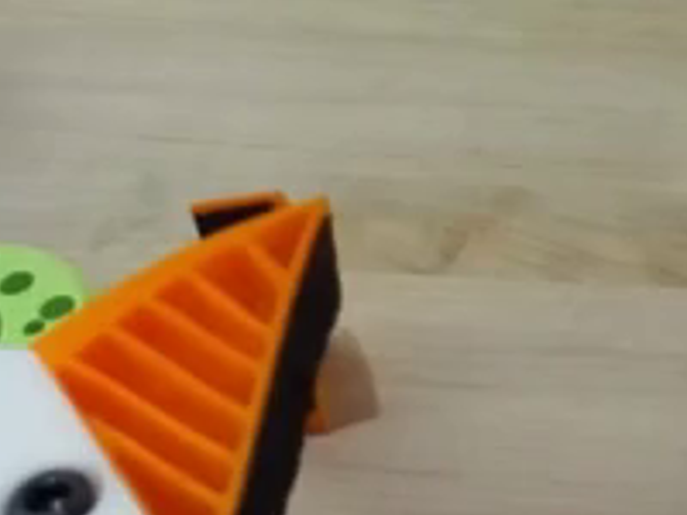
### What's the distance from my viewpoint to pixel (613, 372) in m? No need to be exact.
It's roughly 0.37 m from the lens.

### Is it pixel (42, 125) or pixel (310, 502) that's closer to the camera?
It looks like pixel (310, 502) is nearer.

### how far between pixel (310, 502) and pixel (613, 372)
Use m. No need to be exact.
It's about 0.09 m.

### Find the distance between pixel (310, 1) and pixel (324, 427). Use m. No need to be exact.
Roughly 0.24 m in a straight line.

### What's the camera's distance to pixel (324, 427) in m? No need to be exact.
Looks like 0.37 m.

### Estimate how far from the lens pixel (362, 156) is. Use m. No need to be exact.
I'd say 0.46 m.

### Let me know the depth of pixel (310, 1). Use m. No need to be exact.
Its depth is about 0.55 m.

